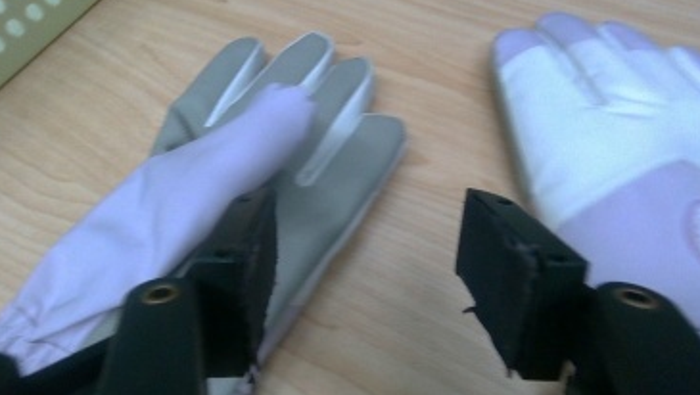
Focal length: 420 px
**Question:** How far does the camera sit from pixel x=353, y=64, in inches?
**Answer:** Its depth is about 8.7 in.

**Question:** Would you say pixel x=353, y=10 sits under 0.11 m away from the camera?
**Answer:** no

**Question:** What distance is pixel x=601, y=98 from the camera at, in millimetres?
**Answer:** 187 mm.

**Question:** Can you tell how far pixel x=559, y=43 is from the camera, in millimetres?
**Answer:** Pixel x=559, y=43 sits about 215 mm away.

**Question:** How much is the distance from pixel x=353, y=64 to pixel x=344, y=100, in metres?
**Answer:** Around 0.027 m, point to point.

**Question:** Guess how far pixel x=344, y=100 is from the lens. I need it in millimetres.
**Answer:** That's 206 mm.

